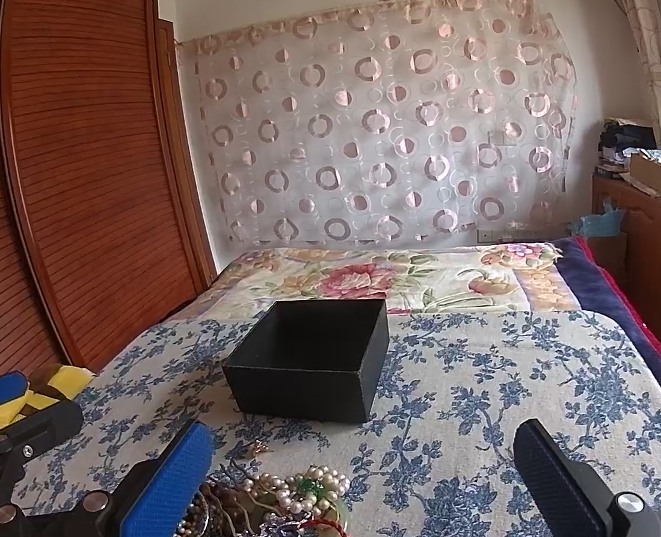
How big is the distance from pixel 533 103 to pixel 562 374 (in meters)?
1.992

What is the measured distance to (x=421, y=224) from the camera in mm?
2168

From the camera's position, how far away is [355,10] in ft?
5.844

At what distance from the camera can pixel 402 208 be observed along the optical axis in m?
2.160

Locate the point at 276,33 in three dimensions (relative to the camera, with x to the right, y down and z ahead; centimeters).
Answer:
(-35.5, -144.5, 192.3)

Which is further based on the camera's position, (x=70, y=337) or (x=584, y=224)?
(x=584, y=224)

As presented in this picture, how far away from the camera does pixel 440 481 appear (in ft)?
0.729

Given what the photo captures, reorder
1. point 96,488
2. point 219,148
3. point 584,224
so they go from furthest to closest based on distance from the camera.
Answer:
1. point 219,148
2. point 584,224
3. point 96,488

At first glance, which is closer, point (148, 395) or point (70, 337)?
point (148, 395)

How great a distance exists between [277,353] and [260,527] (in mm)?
227

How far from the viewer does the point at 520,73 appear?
5.524 feet

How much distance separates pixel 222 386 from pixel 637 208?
1883 mm

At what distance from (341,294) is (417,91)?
1.346 m

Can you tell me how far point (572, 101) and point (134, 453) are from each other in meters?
2.382

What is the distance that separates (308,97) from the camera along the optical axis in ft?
6.680

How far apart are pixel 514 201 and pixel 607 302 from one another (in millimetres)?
1203

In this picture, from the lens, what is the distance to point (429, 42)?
1.764 m

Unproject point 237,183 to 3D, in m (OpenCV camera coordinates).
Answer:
(-0.606, -0.563, 2.321)

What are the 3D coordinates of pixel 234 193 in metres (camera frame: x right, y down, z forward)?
(-0.631, -0.499, 2.352)

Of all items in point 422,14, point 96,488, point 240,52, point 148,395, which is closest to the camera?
point 96,488

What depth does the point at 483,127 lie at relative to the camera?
1.873 meters

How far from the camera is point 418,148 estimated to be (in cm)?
201.3

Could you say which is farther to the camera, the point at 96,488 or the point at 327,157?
the point at 327,157
